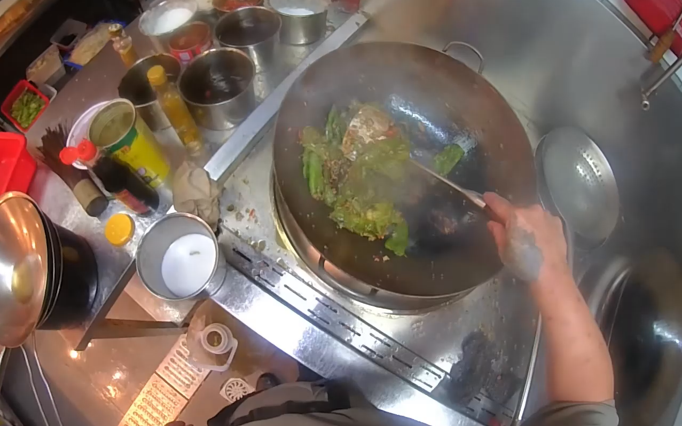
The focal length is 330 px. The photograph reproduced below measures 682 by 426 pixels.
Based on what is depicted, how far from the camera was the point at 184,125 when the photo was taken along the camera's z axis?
585 millimetres

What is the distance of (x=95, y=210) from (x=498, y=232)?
2.454 feet

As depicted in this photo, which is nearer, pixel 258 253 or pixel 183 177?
pixel 183 177

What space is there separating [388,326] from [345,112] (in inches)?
17.24

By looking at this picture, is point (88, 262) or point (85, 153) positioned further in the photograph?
point (88, 262)

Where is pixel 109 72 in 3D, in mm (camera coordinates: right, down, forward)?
(-639, -413, 704)

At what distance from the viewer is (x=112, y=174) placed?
452 mm

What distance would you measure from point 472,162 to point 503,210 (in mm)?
340

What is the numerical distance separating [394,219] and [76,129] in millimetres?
751

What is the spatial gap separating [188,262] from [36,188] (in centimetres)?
54.8

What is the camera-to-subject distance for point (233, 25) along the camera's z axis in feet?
2.114

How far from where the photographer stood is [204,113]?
62.5 centimetres

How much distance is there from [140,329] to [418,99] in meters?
1.046

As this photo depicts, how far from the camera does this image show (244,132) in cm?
66.7

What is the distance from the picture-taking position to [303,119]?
600mm

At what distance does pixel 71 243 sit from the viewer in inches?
19.96

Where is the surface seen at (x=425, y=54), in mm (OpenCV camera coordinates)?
(190, -337, 636)

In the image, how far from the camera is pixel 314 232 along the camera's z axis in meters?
0.517

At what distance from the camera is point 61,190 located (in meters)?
0.599

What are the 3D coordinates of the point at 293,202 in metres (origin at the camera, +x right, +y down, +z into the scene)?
(-0.076, -0.017, 0.528)
